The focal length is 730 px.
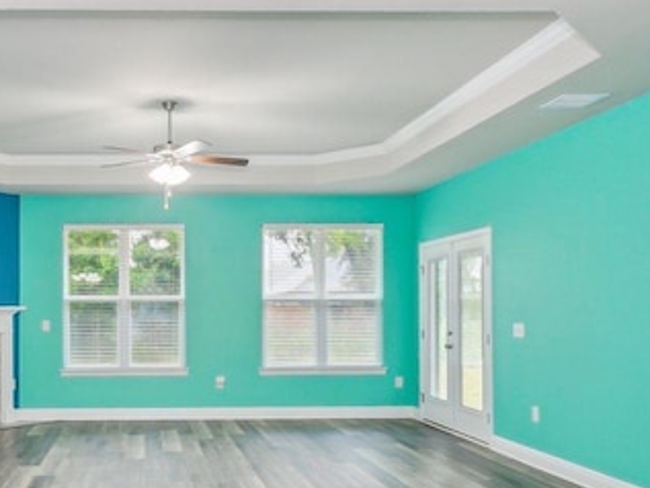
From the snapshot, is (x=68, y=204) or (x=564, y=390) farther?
(x=68, y=204)

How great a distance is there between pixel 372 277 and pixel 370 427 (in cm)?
183

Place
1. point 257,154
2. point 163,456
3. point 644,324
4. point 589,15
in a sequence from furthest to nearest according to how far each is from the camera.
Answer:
1. point 257,154
2. point 163,456
3. point 644,324
4. point 589,15

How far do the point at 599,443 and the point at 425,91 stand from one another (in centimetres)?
285

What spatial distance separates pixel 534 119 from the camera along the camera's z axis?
5.57 m

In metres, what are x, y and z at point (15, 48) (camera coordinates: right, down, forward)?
(-1.91, -1.20, 4.41)

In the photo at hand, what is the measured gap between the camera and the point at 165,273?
27.6 ft

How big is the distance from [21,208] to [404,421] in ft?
16.5

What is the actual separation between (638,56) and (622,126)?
3.67 ft

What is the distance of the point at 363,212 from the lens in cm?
881

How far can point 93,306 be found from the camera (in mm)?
8238

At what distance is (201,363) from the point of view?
27.5 feet

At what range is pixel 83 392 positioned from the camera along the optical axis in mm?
8085

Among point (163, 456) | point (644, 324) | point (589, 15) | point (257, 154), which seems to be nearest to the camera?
point (589, 15)

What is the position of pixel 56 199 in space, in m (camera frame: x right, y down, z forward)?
(-3.11, -0.51, 8.20)

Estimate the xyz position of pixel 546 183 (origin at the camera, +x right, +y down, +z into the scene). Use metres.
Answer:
(1.79, -0.48, 6.23)

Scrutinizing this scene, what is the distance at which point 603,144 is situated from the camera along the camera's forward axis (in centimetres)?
550

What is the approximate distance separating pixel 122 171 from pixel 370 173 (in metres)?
2.59

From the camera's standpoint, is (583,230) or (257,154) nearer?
(583,230)

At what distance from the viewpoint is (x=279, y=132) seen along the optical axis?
6.75 m

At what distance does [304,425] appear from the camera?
7978mm

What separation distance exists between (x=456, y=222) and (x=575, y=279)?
220cm
